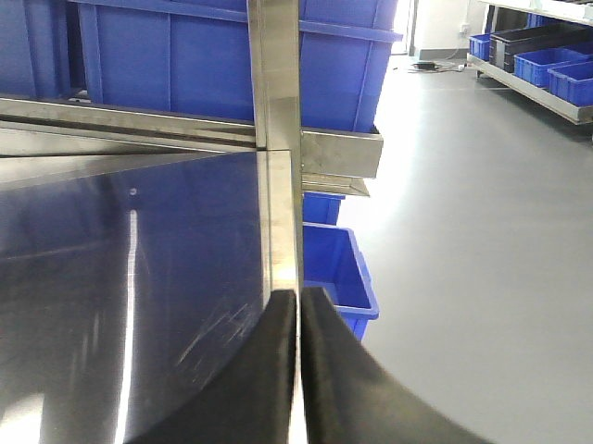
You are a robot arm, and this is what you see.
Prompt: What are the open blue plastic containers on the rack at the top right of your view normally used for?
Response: storing and sorting items

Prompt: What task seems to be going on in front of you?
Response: No clear task is visible; the view just shows a dark, shiny surface with blue bins around it.

Prompt: Given the small blue crate at [338, 268] and the spot at [107, 163], return the one farther from the camera.
Response: The small blue crate at [338, 268]

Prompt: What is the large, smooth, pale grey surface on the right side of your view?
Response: the floor

